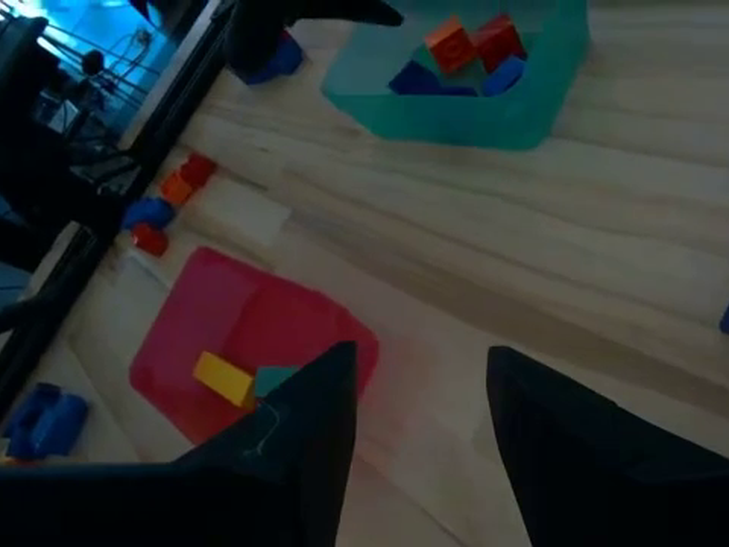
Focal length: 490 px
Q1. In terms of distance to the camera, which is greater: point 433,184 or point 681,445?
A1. point 433,184

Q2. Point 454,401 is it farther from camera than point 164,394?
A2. no

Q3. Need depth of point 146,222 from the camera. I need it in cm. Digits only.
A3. 59.3

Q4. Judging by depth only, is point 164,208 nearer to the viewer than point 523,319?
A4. no

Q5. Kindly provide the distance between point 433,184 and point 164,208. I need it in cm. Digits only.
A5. 35.8

